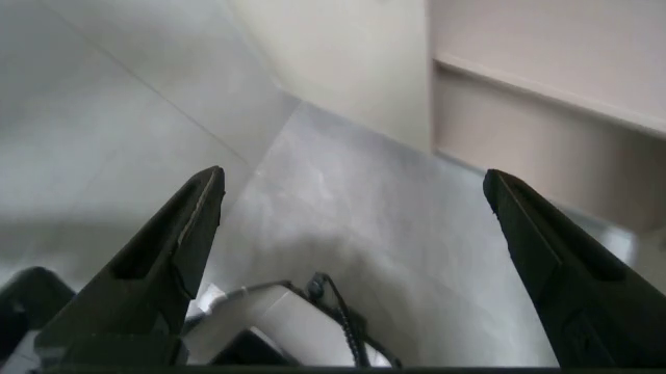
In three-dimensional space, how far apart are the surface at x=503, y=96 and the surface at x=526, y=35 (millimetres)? 296 millimetres
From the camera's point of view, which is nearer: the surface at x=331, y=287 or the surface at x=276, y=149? the surface at x=331, y=287
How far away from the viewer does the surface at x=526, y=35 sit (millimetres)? 437 millimetres
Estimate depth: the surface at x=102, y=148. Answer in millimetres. 619 millimetres
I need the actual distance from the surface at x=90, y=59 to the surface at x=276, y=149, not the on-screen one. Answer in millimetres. 503 millimetres
